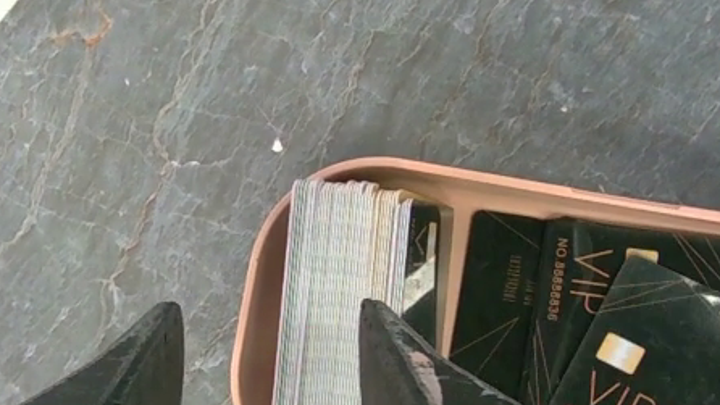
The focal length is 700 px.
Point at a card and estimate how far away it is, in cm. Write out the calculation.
Pixel: (501, 250)
Edges: (458, 297), (532, 308)
Apparent span = √((532 − 458)² + (308 − 297)²) = 75 px
True span ≈ 2.2 cm
Depth = focal length × true span / apparent span = 700 × 2.2 / 75 = 20.5 cm
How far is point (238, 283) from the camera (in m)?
0.252
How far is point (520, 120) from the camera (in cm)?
22.2
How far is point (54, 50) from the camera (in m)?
0.279
